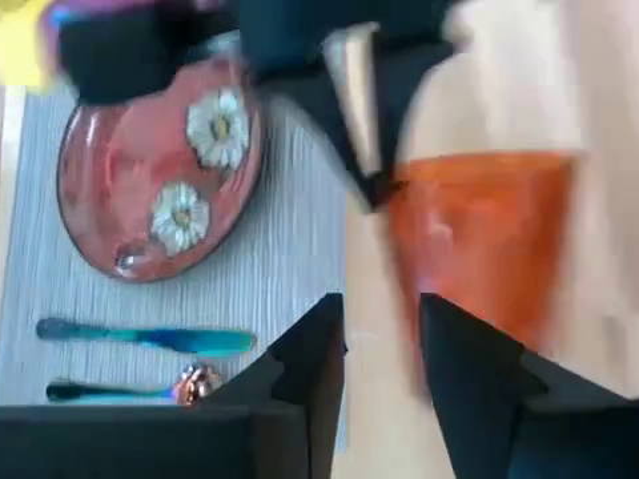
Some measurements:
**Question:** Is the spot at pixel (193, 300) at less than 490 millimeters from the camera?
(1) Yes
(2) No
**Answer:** (1)

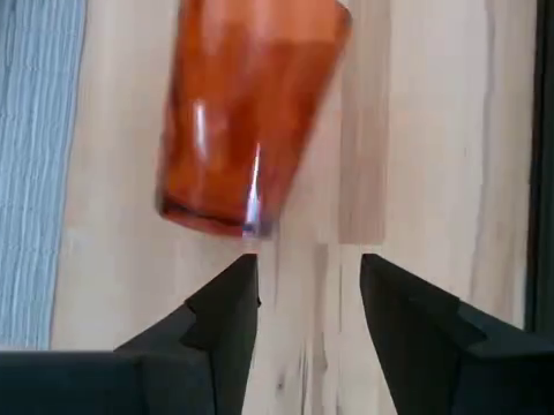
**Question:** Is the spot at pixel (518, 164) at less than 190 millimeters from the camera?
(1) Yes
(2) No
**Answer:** (2)

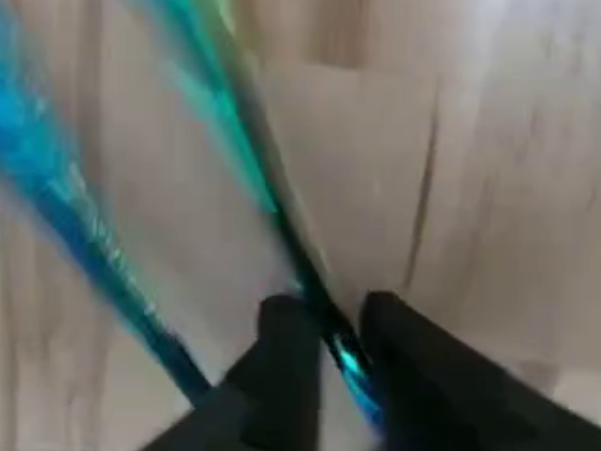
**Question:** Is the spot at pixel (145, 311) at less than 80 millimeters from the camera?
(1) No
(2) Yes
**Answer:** (1)

